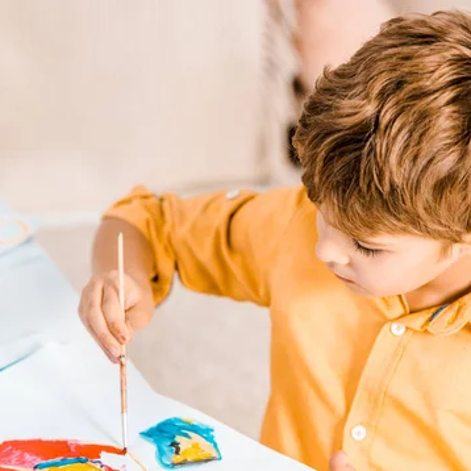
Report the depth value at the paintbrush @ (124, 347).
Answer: about 1139 millimeters
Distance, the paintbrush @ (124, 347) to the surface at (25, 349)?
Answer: about 113 millimeters
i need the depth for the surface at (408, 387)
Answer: about 1181 millimeters
